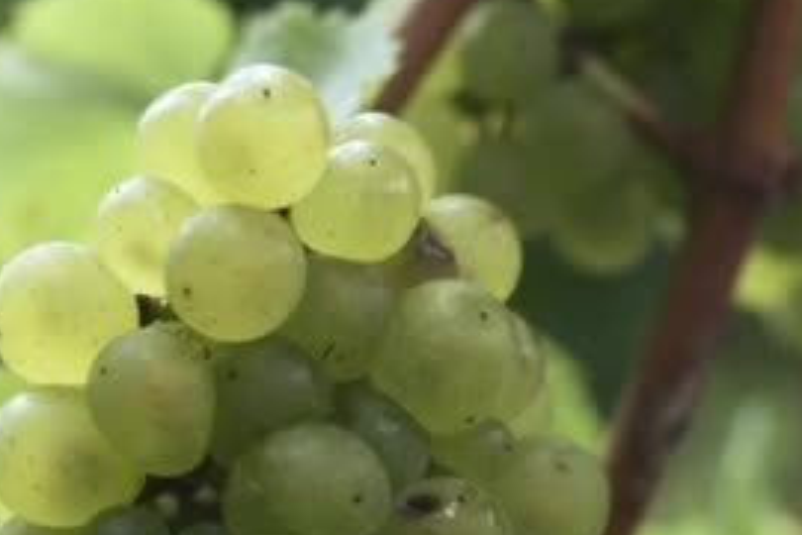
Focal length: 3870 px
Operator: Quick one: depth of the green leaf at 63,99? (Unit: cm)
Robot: 48.9 cm.
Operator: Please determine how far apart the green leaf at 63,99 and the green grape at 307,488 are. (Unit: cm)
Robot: 16.5 cm.
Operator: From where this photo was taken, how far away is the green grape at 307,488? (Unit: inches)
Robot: 13.3 in.
